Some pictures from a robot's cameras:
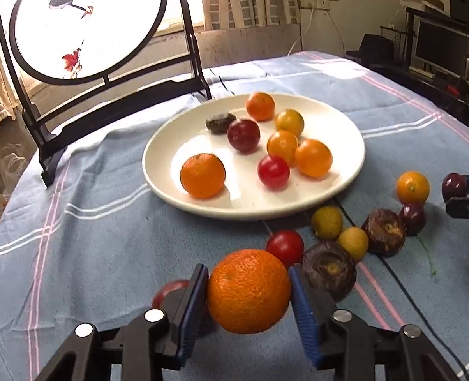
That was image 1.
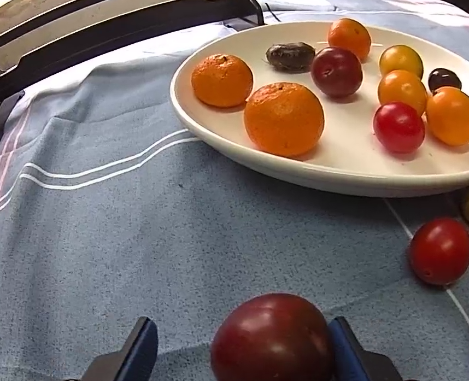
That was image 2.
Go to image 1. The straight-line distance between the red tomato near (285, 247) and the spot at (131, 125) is 0.40m.
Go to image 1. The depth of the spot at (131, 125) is 0.43m.
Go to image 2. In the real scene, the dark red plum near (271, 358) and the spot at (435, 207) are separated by 0.13m, point to point.
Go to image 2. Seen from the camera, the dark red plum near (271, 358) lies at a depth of 0.09m.
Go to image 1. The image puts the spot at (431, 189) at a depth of 0.21m.
